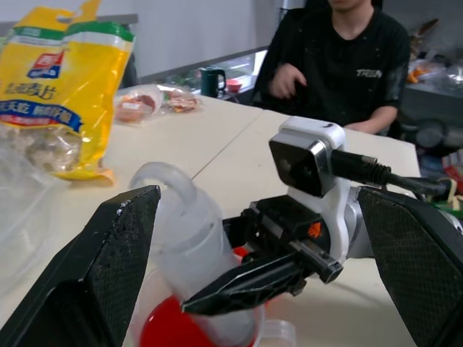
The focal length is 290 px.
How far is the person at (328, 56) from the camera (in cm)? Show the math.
Physical span ≈ 46.3 cm
Opposite edges: (270, 43), (406, 75)
Span in pixels = √((406 − 270)² + (75 − 43)²) = 140 px
Depth = focal length × physical span / span in pixels = 290 × 46.3 / 140 = 95.9 cm
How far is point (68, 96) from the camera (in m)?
0.434
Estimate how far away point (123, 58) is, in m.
0.466
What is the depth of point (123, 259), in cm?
7.3
